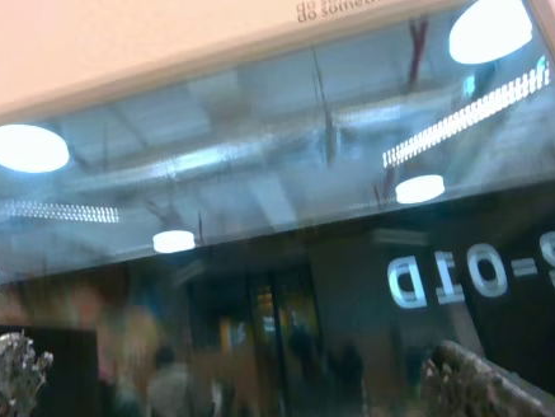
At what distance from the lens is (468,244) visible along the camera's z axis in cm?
88.1

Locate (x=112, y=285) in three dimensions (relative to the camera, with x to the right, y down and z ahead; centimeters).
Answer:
(-43.1, 20.1, 103.5)

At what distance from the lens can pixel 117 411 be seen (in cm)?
93.1

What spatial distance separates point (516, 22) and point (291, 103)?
510 millimetres

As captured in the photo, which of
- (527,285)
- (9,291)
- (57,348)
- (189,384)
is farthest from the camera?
(9,291)

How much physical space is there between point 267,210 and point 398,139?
36.3 cm

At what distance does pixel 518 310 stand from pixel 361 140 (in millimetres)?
498

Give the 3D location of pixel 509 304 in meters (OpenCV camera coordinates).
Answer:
(0.435, 0.181, 0.823)

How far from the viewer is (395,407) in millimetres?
801

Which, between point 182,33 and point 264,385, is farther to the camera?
point 182,33

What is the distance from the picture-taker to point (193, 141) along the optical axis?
111.4 cm

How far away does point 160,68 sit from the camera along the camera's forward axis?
95.3 centimetres

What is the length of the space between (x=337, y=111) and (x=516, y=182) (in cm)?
43.1

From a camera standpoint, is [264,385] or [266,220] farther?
[266,220]

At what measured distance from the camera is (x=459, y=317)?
83.3 cm

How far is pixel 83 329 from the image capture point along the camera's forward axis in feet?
3.304

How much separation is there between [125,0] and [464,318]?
1.042 m

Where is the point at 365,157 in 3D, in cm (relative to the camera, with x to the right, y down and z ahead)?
(21.1, -12.6, 103.7)

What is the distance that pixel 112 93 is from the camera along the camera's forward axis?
975 millimetres

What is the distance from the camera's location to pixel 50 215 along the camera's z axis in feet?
3.754

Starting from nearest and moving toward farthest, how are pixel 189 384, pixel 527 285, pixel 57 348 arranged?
pixel 527 285 < pixel 189 384 < pixel 57 348

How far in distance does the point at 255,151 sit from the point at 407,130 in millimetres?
383

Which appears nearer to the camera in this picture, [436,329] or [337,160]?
[436,329]
